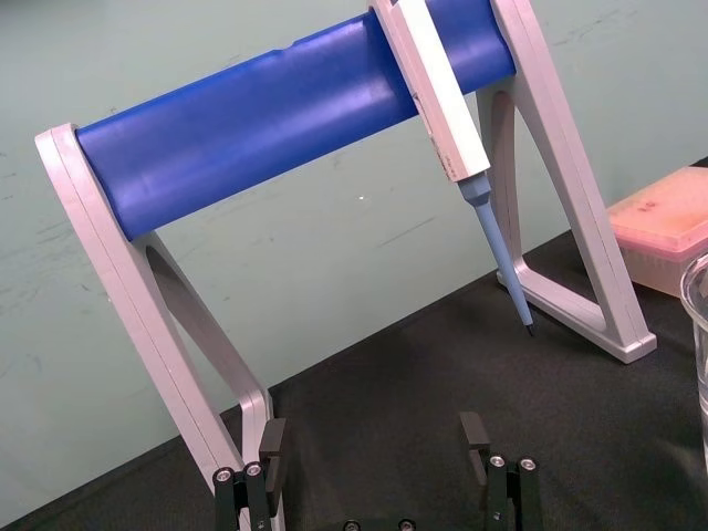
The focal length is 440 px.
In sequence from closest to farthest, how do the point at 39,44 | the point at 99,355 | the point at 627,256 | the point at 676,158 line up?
the point at 627,256 < the point at 39,44 < the point at 99,355 < the point at 676,158

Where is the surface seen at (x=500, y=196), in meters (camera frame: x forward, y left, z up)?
(0.340, -0.111, 0.054)

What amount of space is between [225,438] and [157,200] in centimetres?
15.2

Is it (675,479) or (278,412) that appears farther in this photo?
(278,412)

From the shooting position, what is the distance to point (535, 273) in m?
0.370

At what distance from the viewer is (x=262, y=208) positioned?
0.646 m

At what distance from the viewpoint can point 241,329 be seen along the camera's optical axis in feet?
2.288

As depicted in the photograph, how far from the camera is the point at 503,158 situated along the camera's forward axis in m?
0.327

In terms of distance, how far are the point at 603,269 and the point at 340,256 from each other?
464 mm

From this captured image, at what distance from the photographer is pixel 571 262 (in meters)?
0.390

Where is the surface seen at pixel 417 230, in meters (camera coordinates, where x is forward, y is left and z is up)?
(0.708, -0.096, 0.056)

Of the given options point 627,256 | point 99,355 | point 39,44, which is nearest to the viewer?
point 627,256

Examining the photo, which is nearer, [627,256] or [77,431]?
[627,256]

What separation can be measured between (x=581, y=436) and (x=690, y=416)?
0.181ft

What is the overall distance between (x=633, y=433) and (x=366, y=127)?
0.229m

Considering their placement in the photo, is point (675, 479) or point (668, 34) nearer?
point (675, 479)

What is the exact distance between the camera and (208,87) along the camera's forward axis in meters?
0.257

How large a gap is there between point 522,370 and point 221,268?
0.481 metres

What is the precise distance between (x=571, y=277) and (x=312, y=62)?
0.890 ft

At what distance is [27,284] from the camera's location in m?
0.597

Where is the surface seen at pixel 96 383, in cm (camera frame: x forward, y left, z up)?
(67.0, 40.2, -18.1)

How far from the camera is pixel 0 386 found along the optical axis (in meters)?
0.641

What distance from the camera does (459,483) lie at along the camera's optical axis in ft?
0.832
